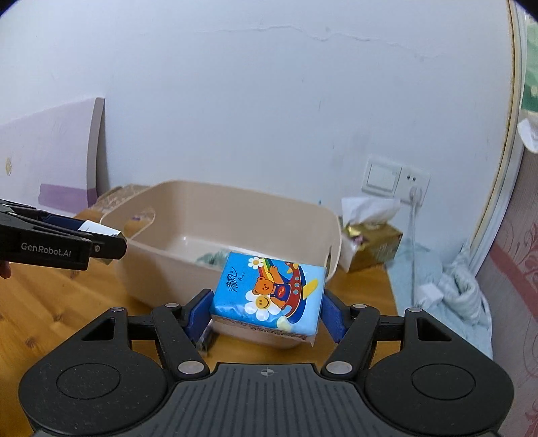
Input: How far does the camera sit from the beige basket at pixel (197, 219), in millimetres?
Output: approximately 443 mm
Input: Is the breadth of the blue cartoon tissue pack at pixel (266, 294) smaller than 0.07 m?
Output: yes
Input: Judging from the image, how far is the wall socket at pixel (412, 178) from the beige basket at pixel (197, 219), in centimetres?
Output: approximately 50.4 cm
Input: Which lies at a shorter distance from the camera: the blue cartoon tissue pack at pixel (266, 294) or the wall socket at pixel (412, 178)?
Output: the blue cartoon tissue pack
